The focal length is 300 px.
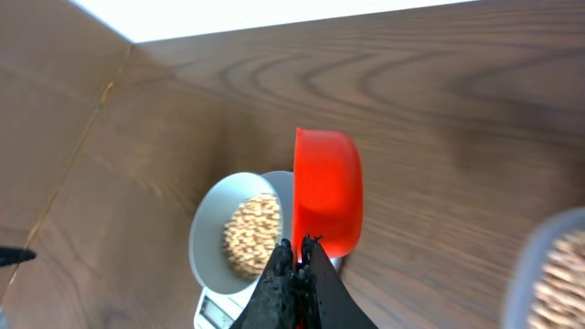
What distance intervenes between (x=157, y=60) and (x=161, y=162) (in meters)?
0.326

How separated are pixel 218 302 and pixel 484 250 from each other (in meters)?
0.284

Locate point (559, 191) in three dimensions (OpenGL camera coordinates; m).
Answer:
(0.209, -0.022, -0.227)

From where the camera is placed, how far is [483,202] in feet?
0.830

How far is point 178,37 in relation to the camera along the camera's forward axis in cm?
72.4

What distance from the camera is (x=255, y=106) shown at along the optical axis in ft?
1.537

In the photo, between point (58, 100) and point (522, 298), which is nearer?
point (522, 298)

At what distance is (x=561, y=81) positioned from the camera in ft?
0.824

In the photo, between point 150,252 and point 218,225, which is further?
point 150,252

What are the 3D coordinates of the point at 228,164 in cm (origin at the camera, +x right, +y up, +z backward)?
(-9.5, -0.2, -45.9)

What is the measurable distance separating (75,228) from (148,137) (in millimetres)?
291

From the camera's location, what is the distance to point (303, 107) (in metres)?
0.410

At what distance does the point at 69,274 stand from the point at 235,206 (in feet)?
1.734

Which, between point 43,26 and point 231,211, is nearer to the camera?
point 231,211

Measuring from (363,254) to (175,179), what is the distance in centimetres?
36.2

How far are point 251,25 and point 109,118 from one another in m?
0.513

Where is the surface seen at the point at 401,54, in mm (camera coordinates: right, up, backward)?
(133, 129, -349)

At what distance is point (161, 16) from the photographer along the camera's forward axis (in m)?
0.672

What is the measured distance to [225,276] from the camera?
1.021 ft

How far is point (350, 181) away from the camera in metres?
0.125

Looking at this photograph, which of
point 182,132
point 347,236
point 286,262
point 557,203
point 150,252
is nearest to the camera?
point 286,262

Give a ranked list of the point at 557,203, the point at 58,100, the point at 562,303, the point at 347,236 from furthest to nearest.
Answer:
the point at 58,100 → the point at 557,203 → the point at 562,303 → the point at 347,236

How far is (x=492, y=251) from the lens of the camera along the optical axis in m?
0.238
